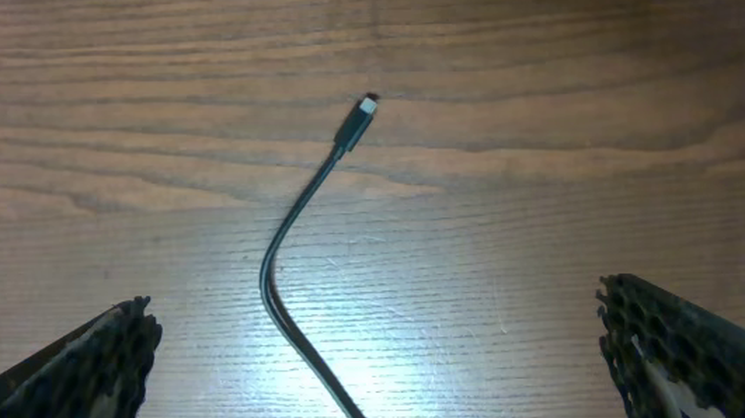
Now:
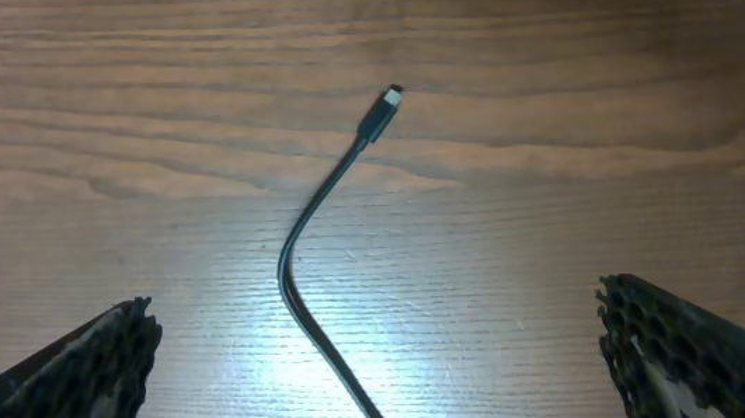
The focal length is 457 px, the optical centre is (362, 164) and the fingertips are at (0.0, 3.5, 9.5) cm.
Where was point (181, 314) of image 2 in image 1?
[167, 326]
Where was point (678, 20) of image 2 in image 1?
[651, 20]
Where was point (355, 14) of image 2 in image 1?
[329, 24]
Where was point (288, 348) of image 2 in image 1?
[273, 357]
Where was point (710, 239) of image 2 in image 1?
[690, 237]
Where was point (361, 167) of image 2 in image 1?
[339, 175]
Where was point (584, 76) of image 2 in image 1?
[560, 78]
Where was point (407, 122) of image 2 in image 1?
[384, 130]
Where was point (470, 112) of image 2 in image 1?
[447, 118]
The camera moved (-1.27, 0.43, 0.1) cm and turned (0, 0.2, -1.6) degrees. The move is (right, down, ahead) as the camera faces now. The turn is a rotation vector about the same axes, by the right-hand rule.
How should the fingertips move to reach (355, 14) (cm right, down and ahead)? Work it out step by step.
In image 1: (329, 24)
Lens distortion: small
Without the rotation = (329, 24) rotated by (0, -0.2, 1.6) degrees = (331, 23)
Shift in x = 331 - 355 = -24 px
Pixels from centre = 331 - 362 = -31 px
Depth = (focal length * move right - pixels from centre * move ahead) / shift = (457 * (-1.27) - (-31) * 0.1) / (-24) = (-580.39 - (-3.1)) / (-24) = -577.29 / (-24) = 24.1 cm
Right of the camera = (x - centre x) * depth / focal length = (355 - 362) * 24.1 / 457 = -0.4 cm
Down from the camera = (y - centre y) * depth / focal length = (14 - 164) * 24.1 / 457 = -7.9 cm
Offset = (right, down, depth) - fingertips = (-0.4, -7.9, 24.1) - (0.0, 3.5, 9.5) = (-0.4, -11.4, 14.6) cm
Between the fingers? no
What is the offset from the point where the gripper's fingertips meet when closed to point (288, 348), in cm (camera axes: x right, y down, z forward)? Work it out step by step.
In image 1: (273, 357)
Lens distortion: small
Without the rotation = (273, 357) rotated by (0, -0.2, 1.6) degrees = (266, 355)
Shift in x = 266 - 288 = -22 px
Pixels from centre = 266 - 362 = -96 px
Depth = (focal length * move right - pixels from centre * move ahead) / shift = (457 * (-1.27) - (-96) * 0.1) / (-22) = (-580.39 - (-9.6)) / (-22) = -570.79 / (-22) = 25.9 cm
Right of the camera = (x - centre x) * depth / focal length = (288 - 362) * 25.9 / 457 = -4.2 cm
Down from the camera = (y - centre y) * depth / focal length = (348 - 164) * 25.9 / 457 = 10.4 cm
Offset = (right, down, depth) - fingertips = (-4.2, 10.4, 25.9) - (0.0, 3.5, 9.5) = (-4.2, 6.9, 16.4) cm
Between the fingers? no
